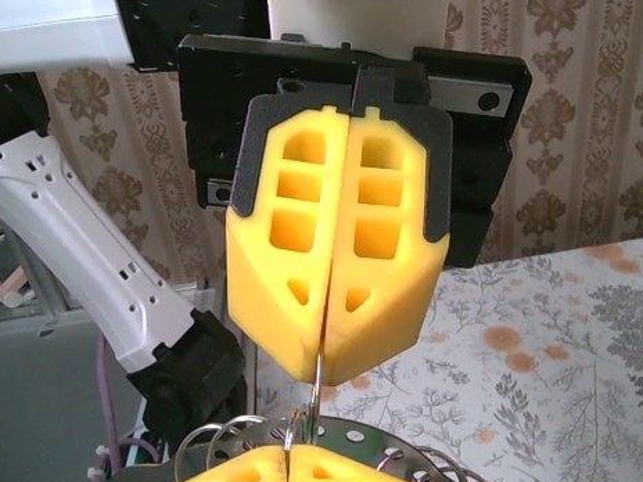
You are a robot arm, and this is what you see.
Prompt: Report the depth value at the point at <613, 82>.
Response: Looks like 70.2 centimeters.

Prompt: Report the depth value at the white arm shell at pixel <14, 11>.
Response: Looks like 28.6 centimeters.

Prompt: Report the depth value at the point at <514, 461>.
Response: Looks like 46.3 centimeters.

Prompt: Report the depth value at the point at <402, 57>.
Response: Looks like 16.7 centimeters.

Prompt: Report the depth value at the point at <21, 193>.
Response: Looks like 37.2 centimeters.

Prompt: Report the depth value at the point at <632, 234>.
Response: Looks like 81.4 centimeters.

